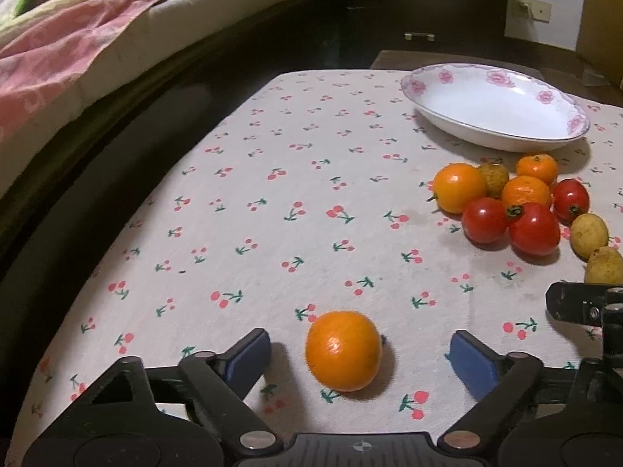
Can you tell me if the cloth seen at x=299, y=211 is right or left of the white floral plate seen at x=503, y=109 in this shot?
left
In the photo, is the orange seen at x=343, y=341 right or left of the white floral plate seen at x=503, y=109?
left
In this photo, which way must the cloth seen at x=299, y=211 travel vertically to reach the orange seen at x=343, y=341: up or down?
down
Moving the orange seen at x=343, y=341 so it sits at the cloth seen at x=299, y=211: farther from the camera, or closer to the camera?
farther
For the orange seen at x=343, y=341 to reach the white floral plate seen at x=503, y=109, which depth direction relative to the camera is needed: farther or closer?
farther
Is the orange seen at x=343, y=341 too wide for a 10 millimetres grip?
yes
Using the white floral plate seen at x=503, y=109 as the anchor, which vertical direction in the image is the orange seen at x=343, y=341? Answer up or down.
down
